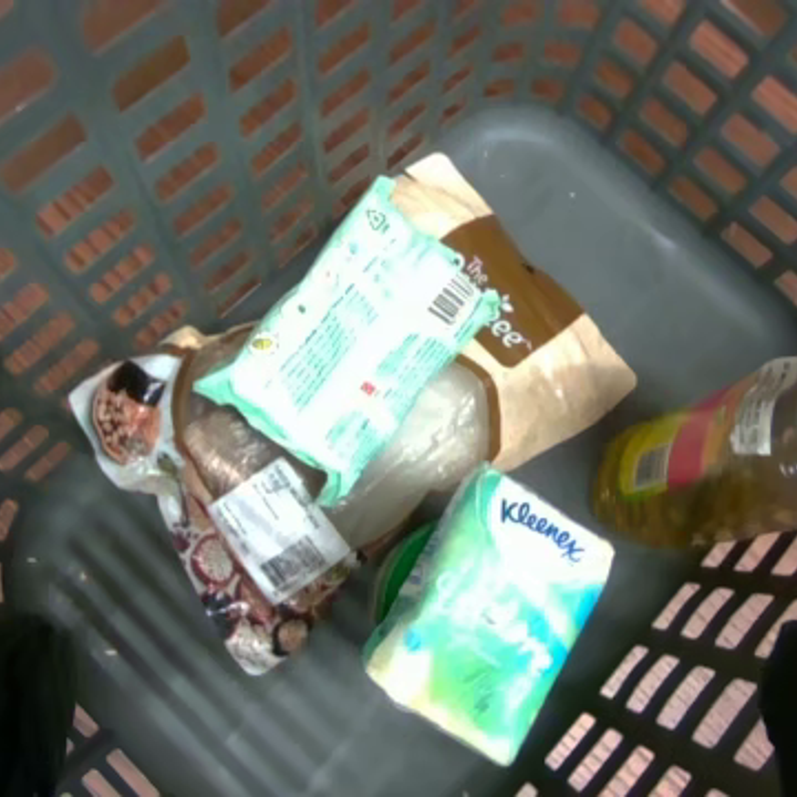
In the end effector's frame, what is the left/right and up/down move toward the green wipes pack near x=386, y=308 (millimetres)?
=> 8 mm left / 26 mm down
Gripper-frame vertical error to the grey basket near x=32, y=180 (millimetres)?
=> 41 mm up
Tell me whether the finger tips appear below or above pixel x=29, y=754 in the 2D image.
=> above
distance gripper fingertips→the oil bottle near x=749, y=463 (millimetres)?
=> 169 mm
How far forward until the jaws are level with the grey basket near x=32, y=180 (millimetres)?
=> 123 mm
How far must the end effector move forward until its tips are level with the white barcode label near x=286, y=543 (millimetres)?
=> 165 mm
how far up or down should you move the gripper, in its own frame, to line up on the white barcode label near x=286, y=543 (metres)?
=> 0.108 m down
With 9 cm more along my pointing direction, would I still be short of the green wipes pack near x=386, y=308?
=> yes
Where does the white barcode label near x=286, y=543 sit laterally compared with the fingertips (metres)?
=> 0.048 m left
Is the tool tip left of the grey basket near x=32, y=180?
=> no
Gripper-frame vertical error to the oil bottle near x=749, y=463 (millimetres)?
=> 44 mm down
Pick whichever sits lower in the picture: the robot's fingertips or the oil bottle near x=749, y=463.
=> the robot's fingertips
